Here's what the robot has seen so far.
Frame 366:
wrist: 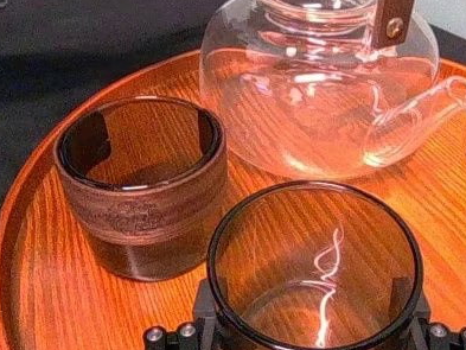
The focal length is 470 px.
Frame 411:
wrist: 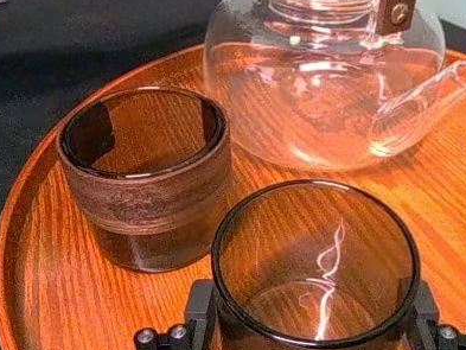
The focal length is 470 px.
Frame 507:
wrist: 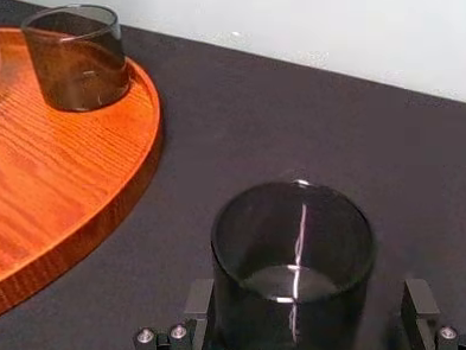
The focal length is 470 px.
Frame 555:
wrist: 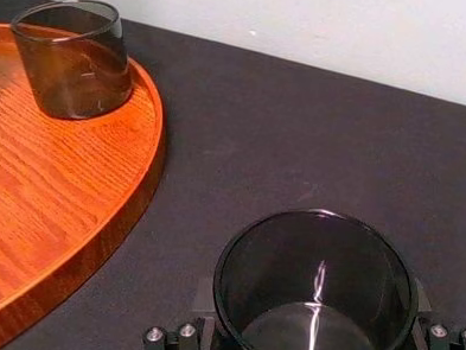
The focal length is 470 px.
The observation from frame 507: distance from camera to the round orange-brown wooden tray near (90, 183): 299 mm.
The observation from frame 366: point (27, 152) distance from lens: 302 mm.
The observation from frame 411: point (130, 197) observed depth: 180 mm.
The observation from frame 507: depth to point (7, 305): 232 mm.
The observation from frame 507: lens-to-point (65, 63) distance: 339 mm.
